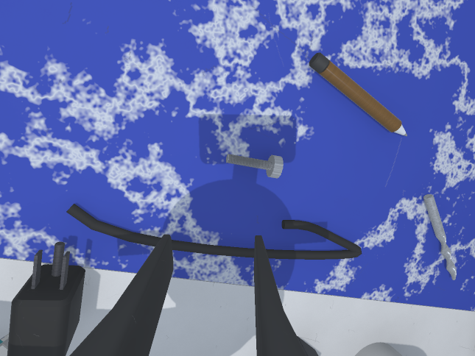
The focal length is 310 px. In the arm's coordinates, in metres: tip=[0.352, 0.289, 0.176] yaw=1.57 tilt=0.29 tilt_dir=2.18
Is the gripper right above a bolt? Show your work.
Bolt: pixel (269, 165)
Spot straight below the gripper: (192, 182)
Offset right in the picture ≈ 0.047 m
Offset up in the picture ≈ 0.011 m
Picture right, in the arm's axes = (cos(yaw), sin(yaw)) = (cos(1.57), sin(1.57)) = (0.001, 1.000)
Picture up, in the arm's axes = (-sin(yaw), cos(yaw)) = (-1.000, 0.001)
Move = offset right × picture right + offset up × picture up = 0.047 × (0.001, 1.000) + 0.011 × (-1.000, 0.001) = (-0.011, 0.047) m
New position = tip + move = (0.352, 0.289) + (-0.011, 0.047) = (0.341, 0.336) m
Length of the move = √((-0.011)² + 0.047²) = 0.048 m
Lined up (within 0.02 m)? 0.048 ≥ 0.02, so no
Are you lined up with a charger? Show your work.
Charger: pixel (46, 310)
Spot straight below the gripper: (192, 182)
Offset right in the picture ≈ -0.073 m
Offset up in the picture ≈ -0.050 m
Picture right, in the arm's axes = (cos(yaw), sin(yaw)) = (cos(1.57), sin(1.57)) = (0.001, 1.000)
Picture up, in the arm's axes = (-sin(yaw), cos(yaw)) = (-1.000, 0.001)
Move = offset right × picture right + offset up × picture up = -0.073 × (0.001, 1.000) + (-0.050) × (-1.000, 0.001) = (0.050, -0.073) m
New position = tip + move = (0.352, 0.289) + (0.050, -0.073) = (0.402, 0.216) m
Length of the move = √(0.050² + (-0.073)²) = 0.088 m
Lined up (within 0.02 m)? 0.088 ≥ 0.02, so no
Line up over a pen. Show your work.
Pen: pixel (356, 93)
Spot straight below the gripper: (192, 182)
Offset right in the picture ≈ 0.105 m
Offset up in the picture ≈ 0.056 m
Picture right, in the arm's axes = (cos(yaw), sin(yaw)) = (cos(1.57), sin(1.57)) = (0.001, 1.000)
Picture up, in the arm's axes = (-sin(yaw), cos(yaw)) = (-1.000, 0.001)
Move = offset right × picture right + offset up × picture up = 0.105 × (0.001, 1.000) + 0.056 × (-1.000, 0.001) = (-0.056, 0.105) m
New position = tip + move = (0.352, 0.289) + (-0.056, 0.105) = (0.296, 0.394) m
Length of the move = √((-0.056)² + 0.105²) = 0.119 m
Lined up before the move (within 0.02 m)? 0.119 ≥ 0.02, so no
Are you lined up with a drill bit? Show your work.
Drill bit: pixel (440, 232)
Spot straight below the gripper: (192, 182)
Offset right in the picture ≈ 0.194 m
Offset up in the picture ≈ -0.051 m
Picture right, in the arm's axes = (cos(yaw), sin(yaw)) = (cos(1.57), sin(1.57)) = (0.001, 1.000)
Picture up, in the arm's axes = (-sin(yaw), cos(yaw)) = (-1.000, 0.001)
Move = offset right × picture right + offset up × picture up = 0.194 × (0.001, 1.000) + (-0.051) × (-1.000, 0.001) = (0.051, 0.194) m
New position = tip + move = (0.352, 0.289) + (0.051, 0.194) = (0.403, 0.483) m
Length of the move = √(0.051² + 0.194²) = 0.201 m
Lined up (within 0.02 m)? 0.201 ≥ 0.02, so no
